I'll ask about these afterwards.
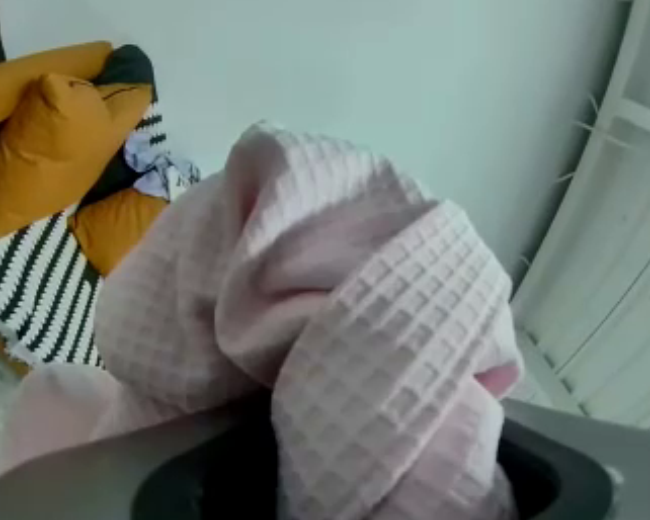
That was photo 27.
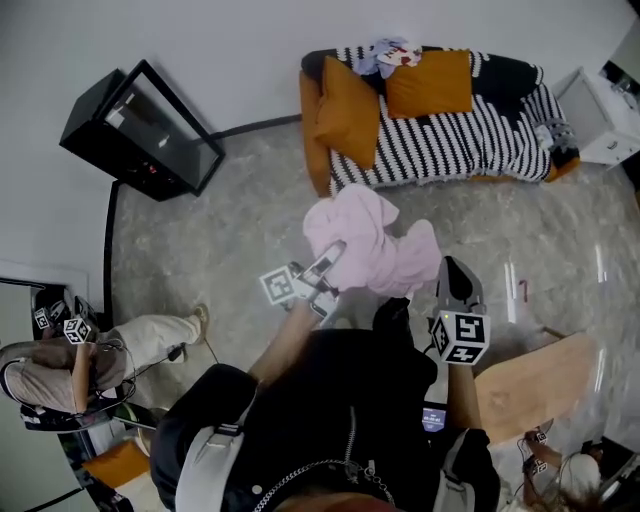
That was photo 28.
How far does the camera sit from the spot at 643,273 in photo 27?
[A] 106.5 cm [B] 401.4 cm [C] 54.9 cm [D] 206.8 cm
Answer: A
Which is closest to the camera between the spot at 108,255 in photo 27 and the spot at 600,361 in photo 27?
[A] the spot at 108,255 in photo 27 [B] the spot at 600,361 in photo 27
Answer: A
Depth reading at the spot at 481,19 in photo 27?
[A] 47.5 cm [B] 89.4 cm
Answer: B
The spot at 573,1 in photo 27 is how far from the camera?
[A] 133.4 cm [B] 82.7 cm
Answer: B
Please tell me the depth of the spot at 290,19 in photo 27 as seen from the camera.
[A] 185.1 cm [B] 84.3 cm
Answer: B
